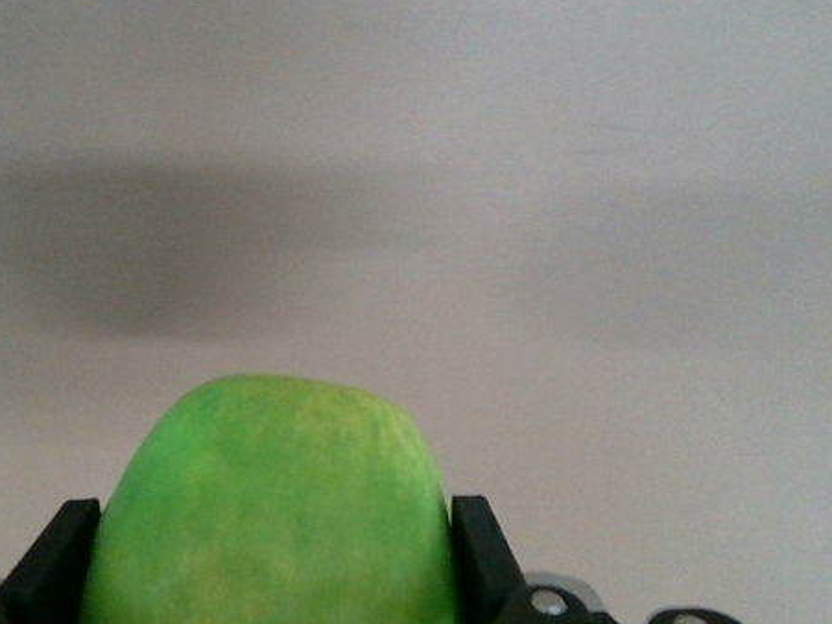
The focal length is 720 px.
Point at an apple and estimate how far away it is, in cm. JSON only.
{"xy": [272, 562], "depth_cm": 11.8}
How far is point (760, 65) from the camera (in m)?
0.279
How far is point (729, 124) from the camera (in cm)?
29.1
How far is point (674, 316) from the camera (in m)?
0.337
